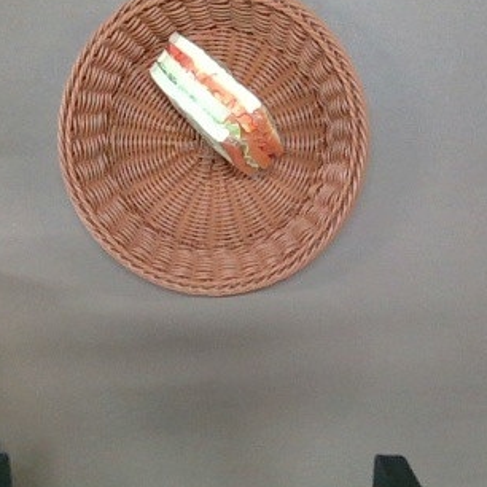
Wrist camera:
Claim one: the basket seen at (194, 226) is bigger than the sandwich. Claim two: the sandwich is bigger than the basket seen at (194, 226). Which claim is true, claim two or claim one?
=> claim one
Is the basket seen at (194, 226) less likely than the sandwich to fit entirely within the robot hand?
=> yes
